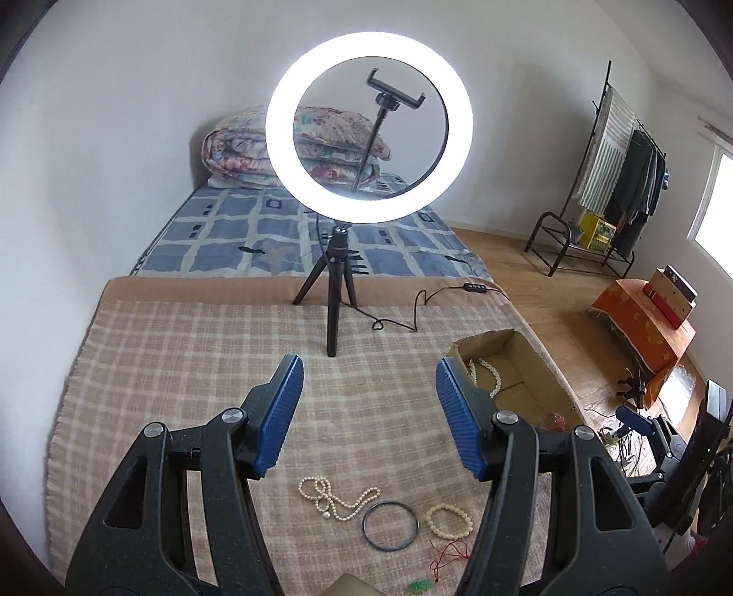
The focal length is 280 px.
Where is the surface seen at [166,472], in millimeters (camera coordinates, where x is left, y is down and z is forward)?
(53, 48, 48)

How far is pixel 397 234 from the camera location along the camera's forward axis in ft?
2.949

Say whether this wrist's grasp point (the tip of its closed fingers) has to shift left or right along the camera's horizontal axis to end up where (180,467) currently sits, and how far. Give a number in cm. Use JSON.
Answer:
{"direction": "left", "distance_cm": 5.6}

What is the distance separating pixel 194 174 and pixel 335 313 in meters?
0.917

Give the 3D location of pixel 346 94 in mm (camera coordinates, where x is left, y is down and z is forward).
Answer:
(112, -1031, 1236)

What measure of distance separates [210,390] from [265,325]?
0.511 ft

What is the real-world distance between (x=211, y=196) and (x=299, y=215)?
0.382 metres

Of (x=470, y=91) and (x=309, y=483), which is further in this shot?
(x=470, y=91)

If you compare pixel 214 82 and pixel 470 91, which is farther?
pixel 470 91

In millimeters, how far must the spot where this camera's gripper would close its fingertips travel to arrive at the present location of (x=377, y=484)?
264

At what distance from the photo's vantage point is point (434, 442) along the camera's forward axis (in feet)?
1.152

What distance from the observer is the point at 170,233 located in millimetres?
668

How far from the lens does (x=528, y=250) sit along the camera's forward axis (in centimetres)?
194.9

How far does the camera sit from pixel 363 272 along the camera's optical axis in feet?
2.242

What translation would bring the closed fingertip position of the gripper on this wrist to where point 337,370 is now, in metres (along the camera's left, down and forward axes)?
(0.046, 0.091, 0.298)

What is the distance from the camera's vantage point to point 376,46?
0.722 feet

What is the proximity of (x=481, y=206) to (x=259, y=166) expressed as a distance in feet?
4.991

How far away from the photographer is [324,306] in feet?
1.737

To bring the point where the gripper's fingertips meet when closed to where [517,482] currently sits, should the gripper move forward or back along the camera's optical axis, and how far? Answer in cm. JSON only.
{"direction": "back", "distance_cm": 8.2}

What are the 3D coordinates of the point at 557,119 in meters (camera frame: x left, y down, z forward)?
(-1.390, -1.243, 1.444)

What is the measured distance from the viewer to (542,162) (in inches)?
65.89

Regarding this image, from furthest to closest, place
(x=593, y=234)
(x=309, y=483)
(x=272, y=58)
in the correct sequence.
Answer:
(x=593, y=234)
(x=272, y=58)
(x=309, y=483)

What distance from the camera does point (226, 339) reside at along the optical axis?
1.386ft

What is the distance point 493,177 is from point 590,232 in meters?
0.912

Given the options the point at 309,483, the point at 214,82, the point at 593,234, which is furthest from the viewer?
the point at 593,234

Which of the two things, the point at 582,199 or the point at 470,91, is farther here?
the point at 582,199

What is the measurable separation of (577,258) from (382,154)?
222.5 cm
